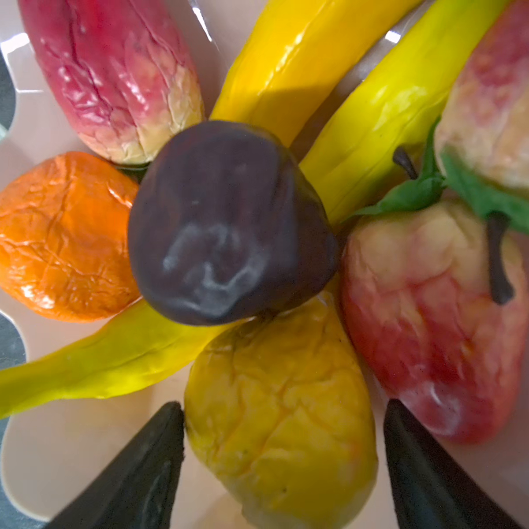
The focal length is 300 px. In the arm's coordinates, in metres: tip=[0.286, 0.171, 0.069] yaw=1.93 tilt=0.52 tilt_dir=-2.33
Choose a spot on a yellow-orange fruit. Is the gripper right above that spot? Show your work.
Yellow-orange fruit: at (280, 366)
Spot straight below the gripper: (280, 422)
Gap right in the picture ≈ 0.002 m
Gap up in the picture ≈ 0.020 m
Picture right, in the arm's axes = (cos(yaw), sin(yaw)) = (cos(1.93), sin(1.93)) = (-0.352, 0.936)
Picture up, in the arm's axes = (-sin(yaw), cos(yaw)) = (-0.936, -0.352)
Move = gap right * picture right + gap up * picture up = 0.002 * (-0.352, 0.936) + 0.020 * (-0.936, -0.352) = (-0.019, -0.005) m
Goal = tip + move = (0.286, 0.171) + (-0.019, -0.005) = (0.267, 0.166) m
Length of the move = sqrt((-0.019)^2 + (-0.005)^2) = 0.01965 m
Lined up (within 0.02 m)? 0.01965 < 0.02, so yes
